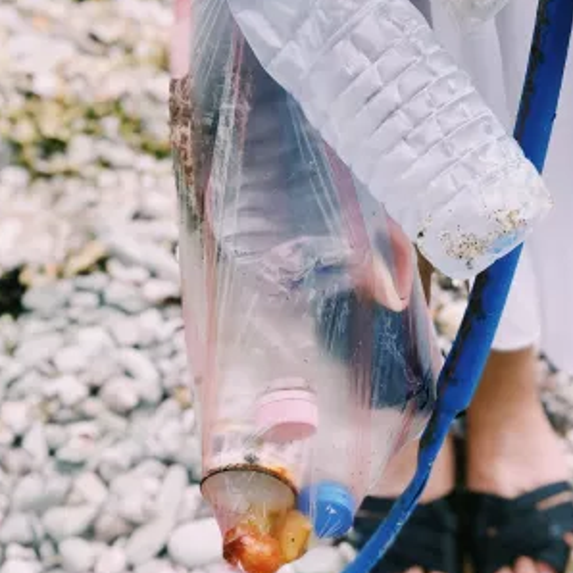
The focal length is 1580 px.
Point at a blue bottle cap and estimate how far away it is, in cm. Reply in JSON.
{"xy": [329, 508], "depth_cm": 79.4}
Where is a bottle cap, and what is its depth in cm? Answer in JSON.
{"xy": [287, 416], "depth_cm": 77.6}
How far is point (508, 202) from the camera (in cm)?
73.7
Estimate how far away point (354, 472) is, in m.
0.818
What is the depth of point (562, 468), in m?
1.170
